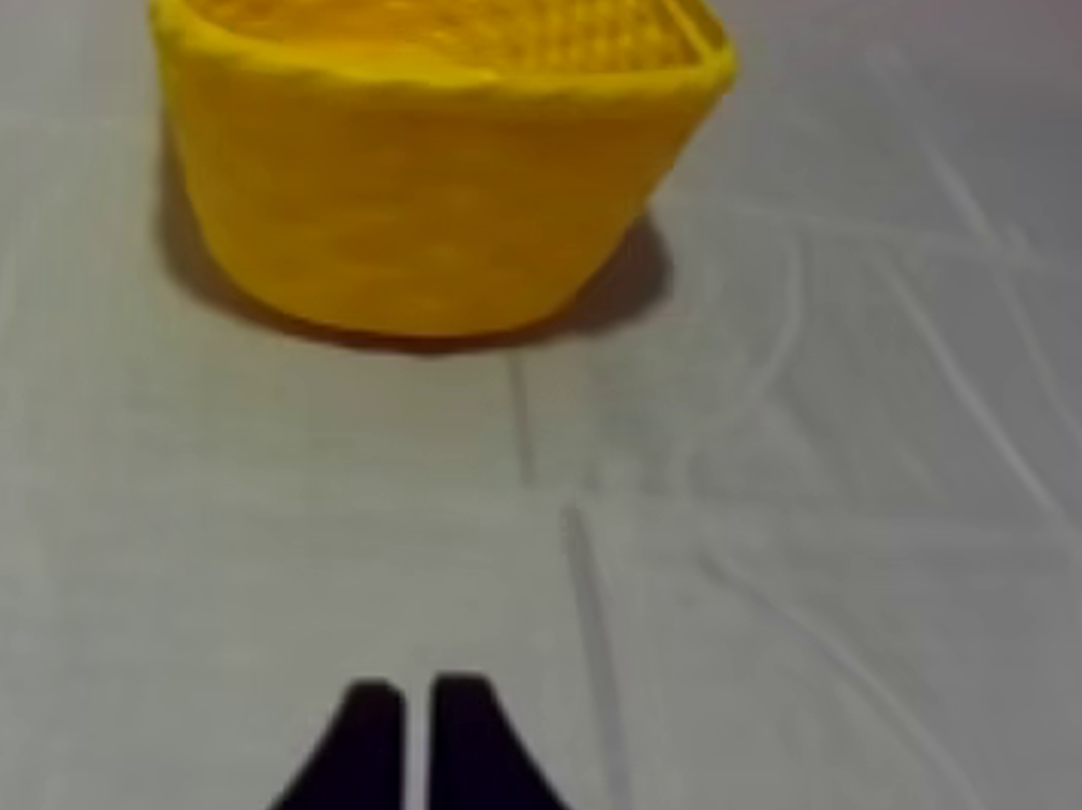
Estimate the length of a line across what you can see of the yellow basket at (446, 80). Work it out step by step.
Actual size ≈ 14.8 cm
Edge pixels: (175, 130), (690, 130)
Apparent size = 690 − 175 = 515 px
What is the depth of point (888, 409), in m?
0.401
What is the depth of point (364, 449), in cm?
34.2
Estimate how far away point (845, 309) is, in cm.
43.5
